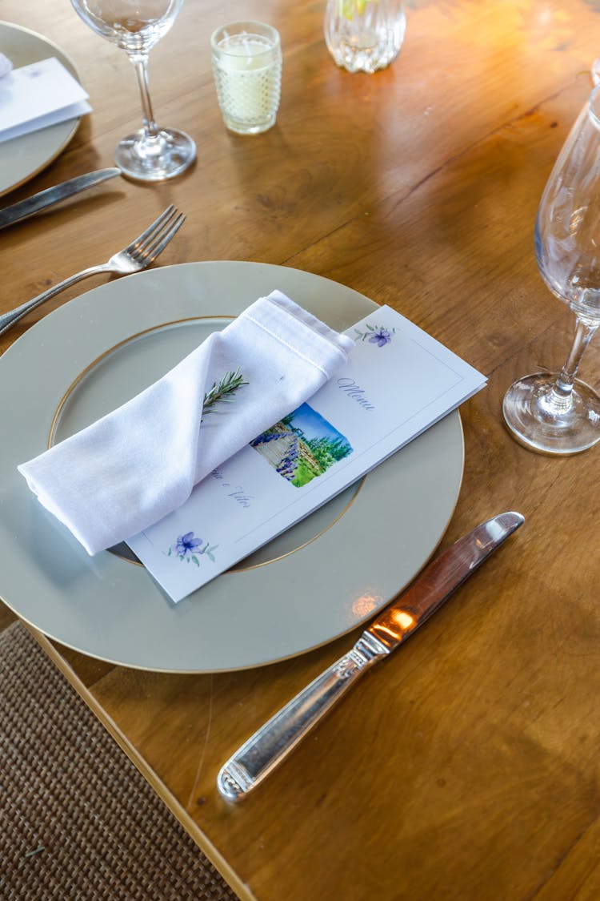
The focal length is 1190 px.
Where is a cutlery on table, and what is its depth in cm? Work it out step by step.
Position in the image: (362, 655)
Edges: (219, 790), (511, 512)
Size in the image = sqrt((511 - 219)^2 + (790 - 512)^2) = 403 px
Real size: about 22.8 cm
Distance = focal length * real size / size in the image = 1190 * 22.8 / 403 = 67.3 cm
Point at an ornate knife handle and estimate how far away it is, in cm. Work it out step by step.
Position in the image: (296, 720)
Edges: (221, 792), (377, 641)
Size in the image = sqrt((377 - 221)^2 + (792 - 641)^2) = 217 px
Real size: about 11.9 cm
Distance = focal length * real size / size in the image = 1190 * 11.9 / 217 = 65.3 cm
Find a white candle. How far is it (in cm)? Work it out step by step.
Position in the image: (247, 77)
Edges: (244, 23), (252, 134)
Size in the image = sqrt((252 - 244)^2 + (134 - 23)^2) = 111 px
Real size: about 8.8 cm
Distance = focal length * real size / size in the image = 1190 * 8.8 / 111 = 94.3 cm
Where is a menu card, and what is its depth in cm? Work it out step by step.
Position in the image: (310, 452)
Edges: (154, 574), (442, 347)
Size in the image = sqrt((442 - 154)^2 + (574 - 347)^2) = 367 px
Real size: about 23.0 cm
Distance = focal length * real size / size in the image = 1190 * 23.0 / 367 = 74.6 cm
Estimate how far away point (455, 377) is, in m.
0.784
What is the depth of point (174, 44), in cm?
107.3
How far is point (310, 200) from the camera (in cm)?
93.7
